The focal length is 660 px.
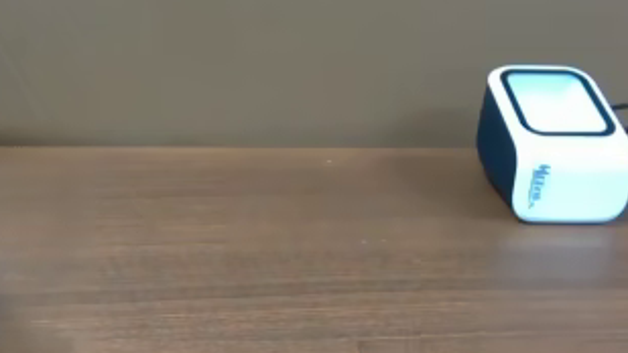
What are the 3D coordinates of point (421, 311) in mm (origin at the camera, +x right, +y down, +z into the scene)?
(64, 83, 410)

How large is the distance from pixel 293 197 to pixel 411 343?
18.5 cm

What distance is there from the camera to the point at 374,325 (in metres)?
0.393

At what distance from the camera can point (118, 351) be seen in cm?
34.9

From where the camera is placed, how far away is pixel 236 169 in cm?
57.2

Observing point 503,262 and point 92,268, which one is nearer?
point 92,268

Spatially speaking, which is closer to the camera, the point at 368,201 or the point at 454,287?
the point at 454,287

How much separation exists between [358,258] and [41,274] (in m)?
0.212

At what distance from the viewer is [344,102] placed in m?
0.631

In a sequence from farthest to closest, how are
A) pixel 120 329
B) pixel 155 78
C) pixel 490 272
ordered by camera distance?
pixel 155 78, pixel 490 272, pixel 120 329

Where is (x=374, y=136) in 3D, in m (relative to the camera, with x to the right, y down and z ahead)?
(0.056, -0.037, 0.650)

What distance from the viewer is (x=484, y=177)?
0.590 meters

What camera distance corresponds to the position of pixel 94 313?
0.379 m

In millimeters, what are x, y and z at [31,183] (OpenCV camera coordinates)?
(-234, 5, 522)

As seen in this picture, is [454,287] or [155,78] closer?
[454,287]

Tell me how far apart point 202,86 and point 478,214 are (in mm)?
267

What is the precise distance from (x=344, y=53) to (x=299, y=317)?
0.294 meters

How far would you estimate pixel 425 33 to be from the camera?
0.612 m

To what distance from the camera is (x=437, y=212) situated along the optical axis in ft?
1.729

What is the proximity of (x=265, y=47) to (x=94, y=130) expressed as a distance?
0.587 feet

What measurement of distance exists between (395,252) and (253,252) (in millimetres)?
99

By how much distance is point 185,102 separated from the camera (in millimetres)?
612

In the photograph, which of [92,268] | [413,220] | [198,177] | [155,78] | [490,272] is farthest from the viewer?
[155,78]
